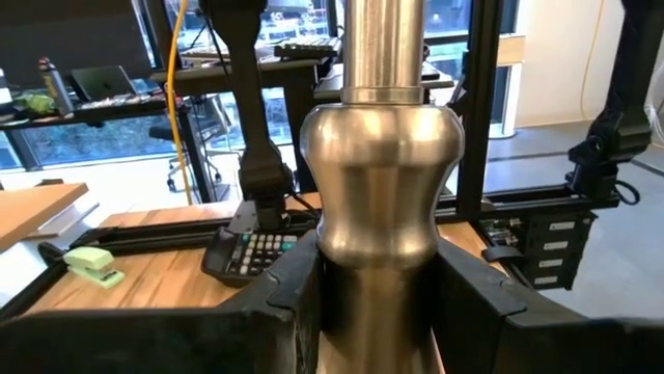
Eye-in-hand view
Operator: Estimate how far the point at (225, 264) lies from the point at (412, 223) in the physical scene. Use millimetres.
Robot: 503mm
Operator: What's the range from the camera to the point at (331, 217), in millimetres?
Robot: 88mm
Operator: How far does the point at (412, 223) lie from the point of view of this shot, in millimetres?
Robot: 84mm
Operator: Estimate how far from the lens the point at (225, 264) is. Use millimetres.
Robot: 535mm
